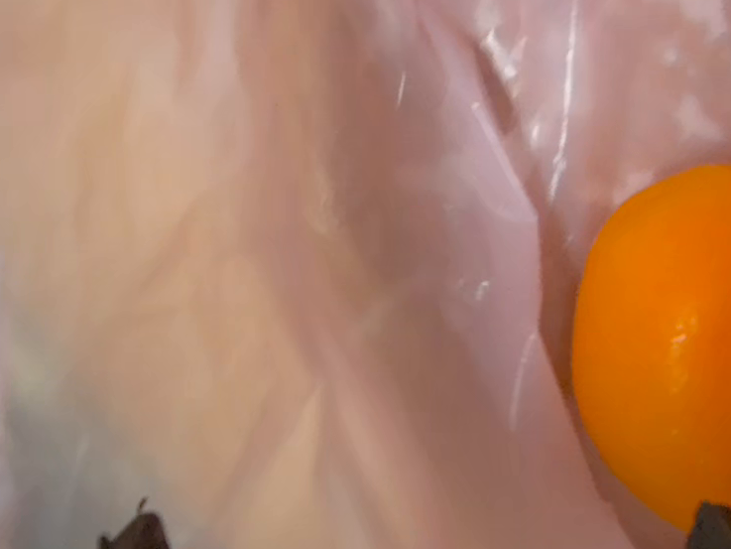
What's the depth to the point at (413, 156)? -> 166mm
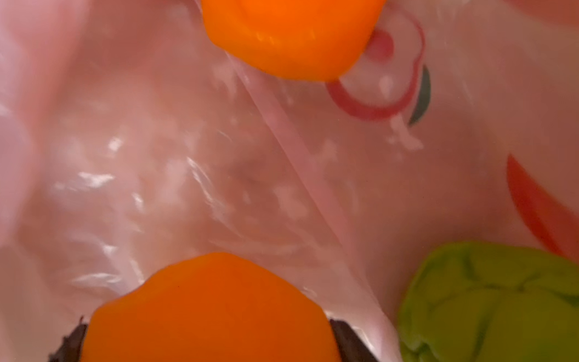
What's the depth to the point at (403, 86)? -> 168mm
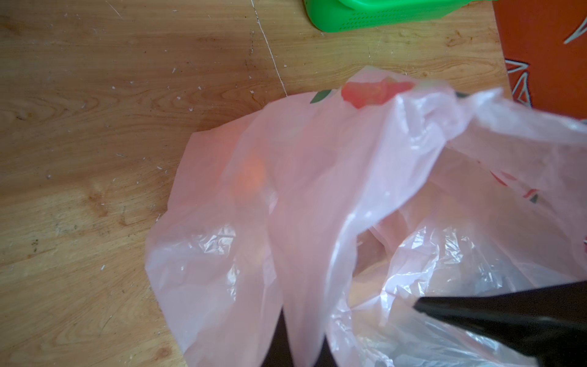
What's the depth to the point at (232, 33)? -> 273mm
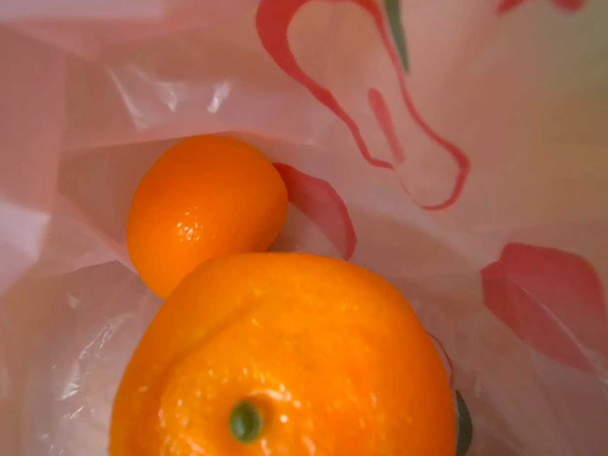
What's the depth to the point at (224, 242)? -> 119mm
